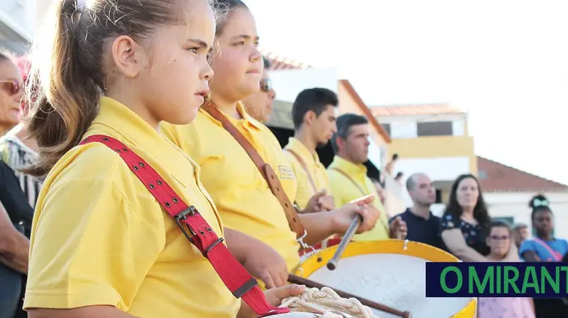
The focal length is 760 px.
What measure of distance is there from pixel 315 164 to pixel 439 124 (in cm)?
2972

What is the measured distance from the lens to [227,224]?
7.76 ft

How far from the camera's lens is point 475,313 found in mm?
2622

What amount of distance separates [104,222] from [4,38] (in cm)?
676

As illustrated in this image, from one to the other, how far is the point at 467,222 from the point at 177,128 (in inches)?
141

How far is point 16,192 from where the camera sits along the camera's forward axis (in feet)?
9.68

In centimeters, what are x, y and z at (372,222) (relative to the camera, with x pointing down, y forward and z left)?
(24, 285, -33)

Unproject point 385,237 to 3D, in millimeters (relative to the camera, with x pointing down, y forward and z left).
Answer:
(497, 4815, -648)

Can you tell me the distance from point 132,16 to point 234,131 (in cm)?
95

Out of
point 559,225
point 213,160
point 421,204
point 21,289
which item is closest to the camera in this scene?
point 213,160

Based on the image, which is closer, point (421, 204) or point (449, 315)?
point (449, 315)

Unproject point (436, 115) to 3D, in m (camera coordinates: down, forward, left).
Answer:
(-1.89, 32.87, -6.61)

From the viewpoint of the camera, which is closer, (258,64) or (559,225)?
(258,64)

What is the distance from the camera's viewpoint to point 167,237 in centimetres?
152

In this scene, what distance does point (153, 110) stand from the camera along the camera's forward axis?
65.9 inches

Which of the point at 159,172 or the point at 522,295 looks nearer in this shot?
the point at 159,172

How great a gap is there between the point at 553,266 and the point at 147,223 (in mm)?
2055

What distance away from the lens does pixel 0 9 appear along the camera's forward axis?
7850 mm

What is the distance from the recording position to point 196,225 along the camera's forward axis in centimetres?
152

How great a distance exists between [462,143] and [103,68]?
1303 inches

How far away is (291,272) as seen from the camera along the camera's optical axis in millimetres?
2523

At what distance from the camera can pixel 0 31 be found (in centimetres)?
750

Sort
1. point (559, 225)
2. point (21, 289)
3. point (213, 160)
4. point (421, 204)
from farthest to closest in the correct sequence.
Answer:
point (559, 225) > point (421, 204) > point (21, 289) > point (213, 160)
